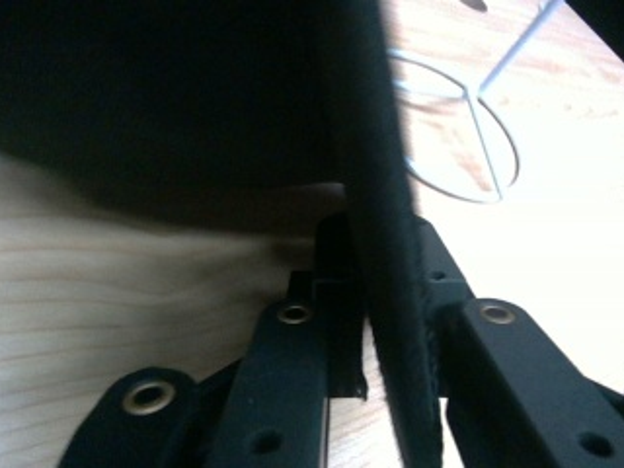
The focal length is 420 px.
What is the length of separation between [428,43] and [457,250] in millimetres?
205

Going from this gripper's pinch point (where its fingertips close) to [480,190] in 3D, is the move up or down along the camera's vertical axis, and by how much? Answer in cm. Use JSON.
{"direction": "up", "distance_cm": 3.3}

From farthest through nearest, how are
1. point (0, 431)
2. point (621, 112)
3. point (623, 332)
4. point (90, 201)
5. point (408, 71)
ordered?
1. point (621, 112)
2. point (408, 71)
3. point (623, 332)
4. point (90, 201)
5. point (0, 431)

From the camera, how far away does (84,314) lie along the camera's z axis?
0.14 m

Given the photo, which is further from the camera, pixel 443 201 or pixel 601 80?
pixel 601 80

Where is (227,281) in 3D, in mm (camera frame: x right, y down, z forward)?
(-31, 18, 159)

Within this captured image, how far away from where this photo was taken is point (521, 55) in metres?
0.40

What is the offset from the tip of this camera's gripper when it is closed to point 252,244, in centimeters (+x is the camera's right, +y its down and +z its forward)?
(-3.9, -0.2, 5.9)

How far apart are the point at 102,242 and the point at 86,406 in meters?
0.05

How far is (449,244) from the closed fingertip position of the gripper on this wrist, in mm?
116

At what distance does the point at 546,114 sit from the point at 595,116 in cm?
8.5

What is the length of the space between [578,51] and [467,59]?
0.777 feet

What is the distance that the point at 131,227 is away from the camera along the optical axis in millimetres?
156

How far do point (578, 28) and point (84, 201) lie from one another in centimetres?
63.0

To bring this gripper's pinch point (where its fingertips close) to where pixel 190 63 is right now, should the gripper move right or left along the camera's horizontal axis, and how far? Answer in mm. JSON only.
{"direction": "left", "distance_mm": 45}

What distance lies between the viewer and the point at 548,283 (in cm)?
22.8

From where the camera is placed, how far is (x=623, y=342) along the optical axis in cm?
22.7

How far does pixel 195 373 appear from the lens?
13.9 centimetres

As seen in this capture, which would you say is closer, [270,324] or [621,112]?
[270,324]

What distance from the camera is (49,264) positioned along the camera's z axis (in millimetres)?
138

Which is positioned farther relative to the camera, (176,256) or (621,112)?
(621,112)

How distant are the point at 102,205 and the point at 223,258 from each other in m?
0.05

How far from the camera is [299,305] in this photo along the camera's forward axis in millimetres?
77

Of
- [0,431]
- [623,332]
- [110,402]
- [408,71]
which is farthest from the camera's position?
[408,71]

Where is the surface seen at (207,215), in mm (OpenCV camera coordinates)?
(-42, -7, 171)

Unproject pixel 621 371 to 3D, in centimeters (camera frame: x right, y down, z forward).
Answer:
(16.3, 7.2, 21.4)

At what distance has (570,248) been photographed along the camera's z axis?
25.5 cm
